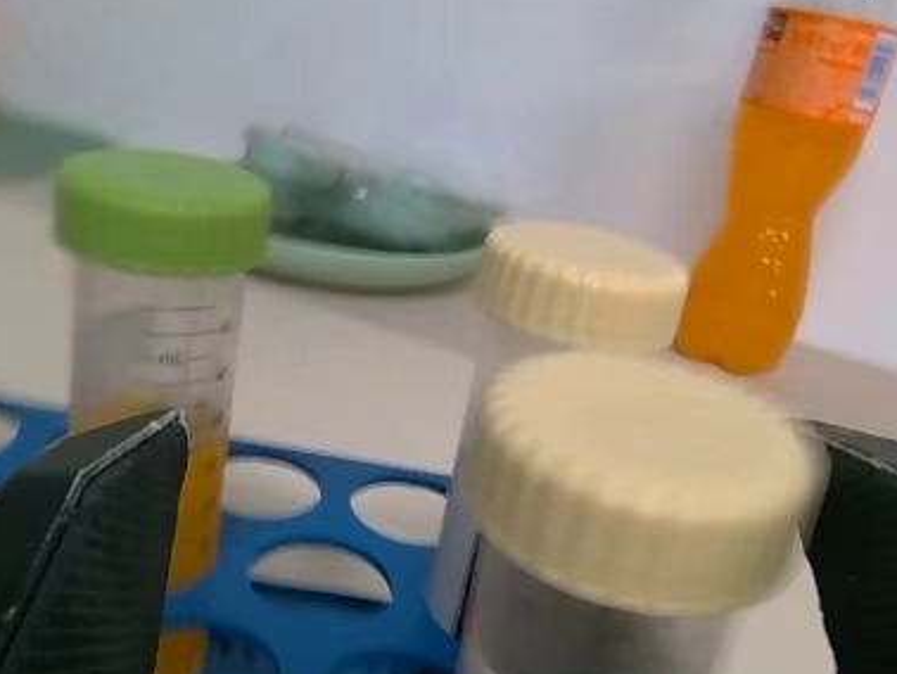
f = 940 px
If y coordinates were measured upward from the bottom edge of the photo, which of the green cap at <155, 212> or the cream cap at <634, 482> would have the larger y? the green cap
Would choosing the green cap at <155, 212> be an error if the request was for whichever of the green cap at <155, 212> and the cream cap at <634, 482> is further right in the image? yes
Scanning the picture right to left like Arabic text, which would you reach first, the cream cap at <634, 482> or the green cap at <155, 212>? the cream cap
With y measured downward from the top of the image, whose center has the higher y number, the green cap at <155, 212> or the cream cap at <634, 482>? the cream cap
